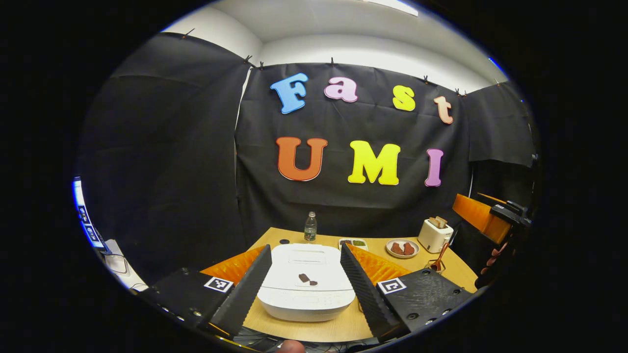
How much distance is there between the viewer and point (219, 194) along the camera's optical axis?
2.696 ft

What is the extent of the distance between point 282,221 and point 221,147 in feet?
2.175

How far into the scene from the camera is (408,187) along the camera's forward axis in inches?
34.55

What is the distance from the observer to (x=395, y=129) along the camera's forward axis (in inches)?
33.93

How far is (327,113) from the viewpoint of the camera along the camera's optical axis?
0.897m

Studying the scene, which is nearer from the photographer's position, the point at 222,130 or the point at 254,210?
the point at 222,130

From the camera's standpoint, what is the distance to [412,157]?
866mm

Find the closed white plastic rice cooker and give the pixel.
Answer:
[305, 287]

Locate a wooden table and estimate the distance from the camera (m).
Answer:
[377, 243], 0.745 m

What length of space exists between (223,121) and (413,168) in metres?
1.253

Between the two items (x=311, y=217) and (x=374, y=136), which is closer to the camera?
(x=311, y=217)

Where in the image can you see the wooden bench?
(343, 326)

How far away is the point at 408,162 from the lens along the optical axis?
2.873ft

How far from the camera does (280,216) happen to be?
967 mm

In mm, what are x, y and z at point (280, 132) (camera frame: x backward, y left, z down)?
(-948, 212, -342)

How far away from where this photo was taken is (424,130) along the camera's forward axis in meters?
0.805

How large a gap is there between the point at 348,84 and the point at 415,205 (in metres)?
1.028

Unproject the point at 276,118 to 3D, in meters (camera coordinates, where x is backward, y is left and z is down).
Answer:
(-0.941, 0.243, -0.450)

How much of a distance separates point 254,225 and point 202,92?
40.94 inches
